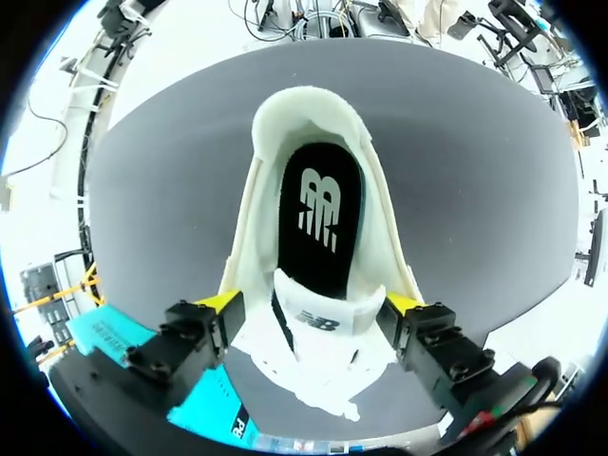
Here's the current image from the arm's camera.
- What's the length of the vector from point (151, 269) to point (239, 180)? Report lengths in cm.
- The distance is about 20.1 cm.
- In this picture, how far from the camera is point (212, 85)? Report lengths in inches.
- Approximately 7.4 in.
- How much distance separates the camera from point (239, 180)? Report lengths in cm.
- The camera is 19.2 cm from point (239, 180).
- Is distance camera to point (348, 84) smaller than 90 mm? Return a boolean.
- false
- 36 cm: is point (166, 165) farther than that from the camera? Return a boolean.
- false
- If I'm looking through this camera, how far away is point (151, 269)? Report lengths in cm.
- Around 22.1 cm.
